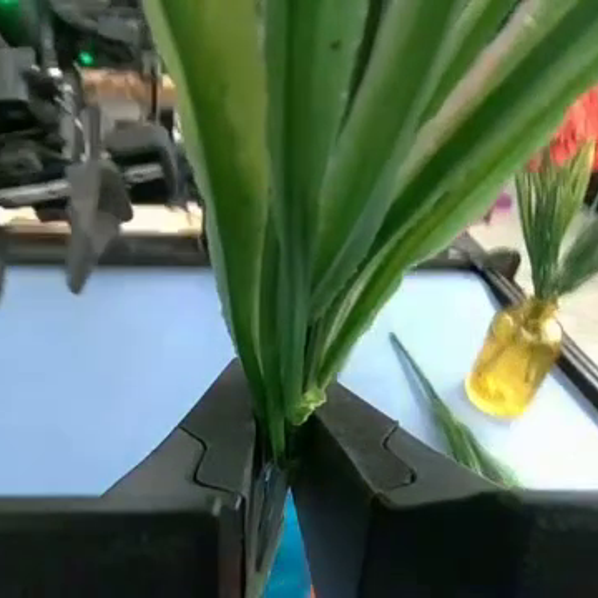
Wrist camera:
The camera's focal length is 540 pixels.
- Checking: how far is the yellow vase at pixel 524,338 from my camera right now, in metres? Answer in JSON.
- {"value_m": 0.500}
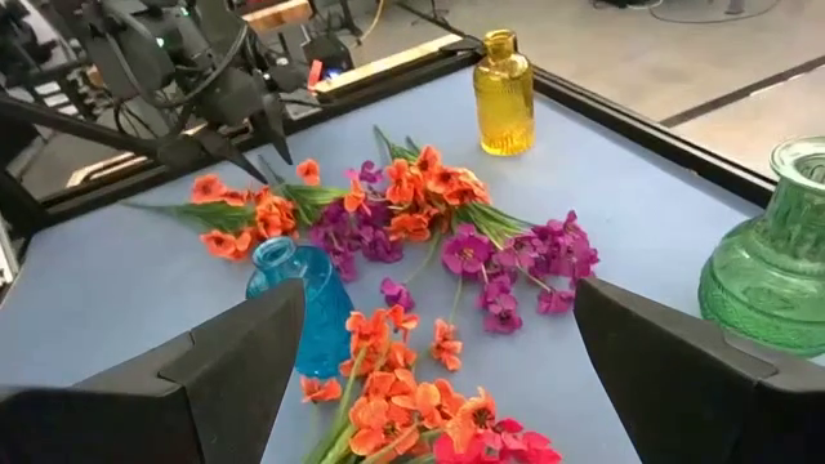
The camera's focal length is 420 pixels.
- Checking: how far is the blue vase at pixel 281,259 from my camera right now, in metres? Answer in JSON.
- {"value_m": 0.272}
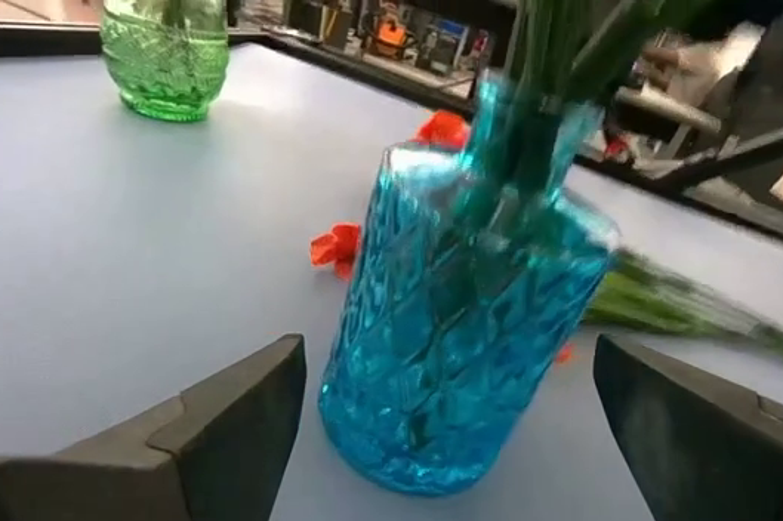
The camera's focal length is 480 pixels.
- Checking: how far is the green vase at pixel 163,36 from my camera right now, in metres? Answer in JSON.
- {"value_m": 0.285}
